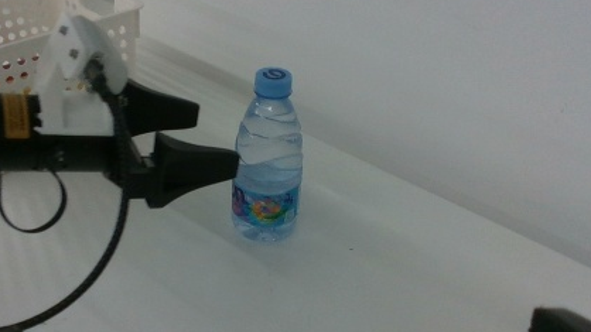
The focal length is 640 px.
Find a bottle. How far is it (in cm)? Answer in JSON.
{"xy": [267, 141], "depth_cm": 56.1}
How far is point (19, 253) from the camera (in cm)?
58.7
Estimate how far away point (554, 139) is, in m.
0.631
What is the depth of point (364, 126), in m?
0.783
